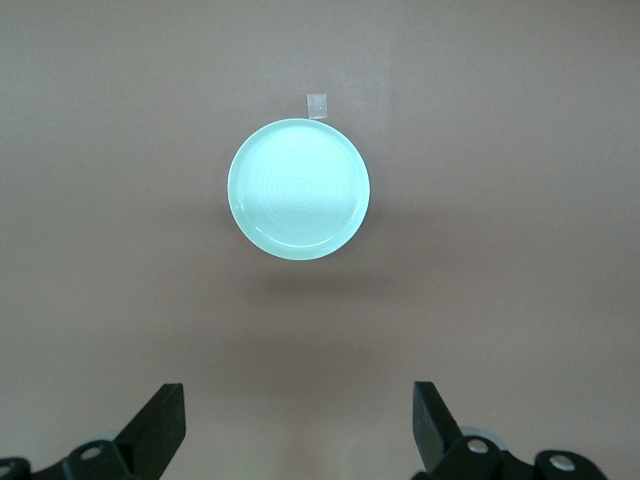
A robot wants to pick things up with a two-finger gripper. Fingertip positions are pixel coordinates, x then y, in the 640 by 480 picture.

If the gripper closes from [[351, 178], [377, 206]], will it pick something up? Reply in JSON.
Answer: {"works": false, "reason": "slips"}

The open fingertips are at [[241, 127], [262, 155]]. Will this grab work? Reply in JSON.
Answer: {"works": true}

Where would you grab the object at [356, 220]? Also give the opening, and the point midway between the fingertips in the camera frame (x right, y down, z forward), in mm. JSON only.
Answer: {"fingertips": [[344, 218], [364, 230]], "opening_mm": 33, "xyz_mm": [42, -27, 525]}

